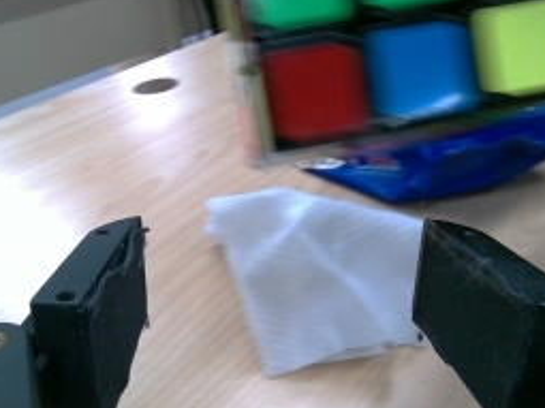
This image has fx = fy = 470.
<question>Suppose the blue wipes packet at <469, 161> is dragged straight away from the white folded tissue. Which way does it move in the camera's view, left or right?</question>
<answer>Right.</answer>
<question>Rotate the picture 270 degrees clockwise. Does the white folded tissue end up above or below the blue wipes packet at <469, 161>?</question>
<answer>Below.</answer>
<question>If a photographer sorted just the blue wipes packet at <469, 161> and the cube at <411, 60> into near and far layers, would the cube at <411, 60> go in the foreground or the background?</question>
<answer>The foreground.</answer>
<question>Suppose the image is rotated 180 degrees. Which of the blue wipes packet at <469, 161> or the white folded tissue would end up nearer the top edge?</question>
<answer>The white folded tissue.</answer>
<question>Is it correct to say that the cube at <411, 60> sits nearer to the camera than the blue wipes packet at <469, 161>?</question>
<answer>Yes.</answer>
